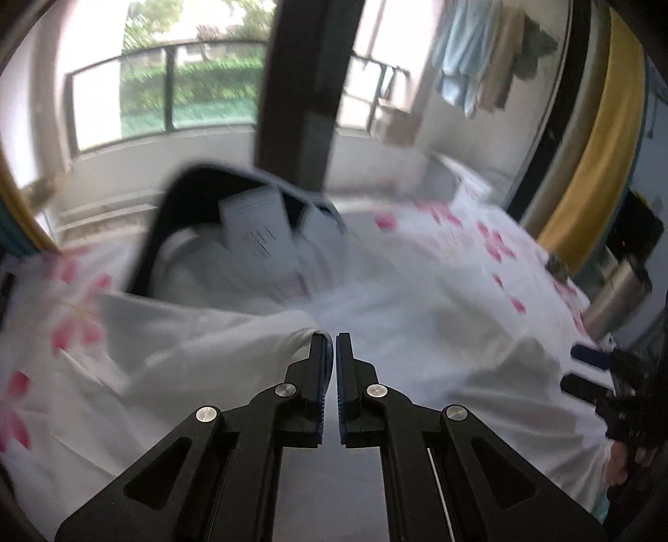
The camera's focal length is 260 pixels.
Estimate the camera's range to the spot at pixel (471, 190). Use inches. Roughly is fine. Just the number.
Answer: 63
Which is the closer of the two, the spot at pixel (198, 91) or the spot at pixel (367, 117)?
Answer: spot at pixel (198, 91)
Estimate the real-world distance between the spot at pixel (512, 417) and the spot at pixel (471, 190). Use inches. Roughly is fine. Just the number.
Answer: 72
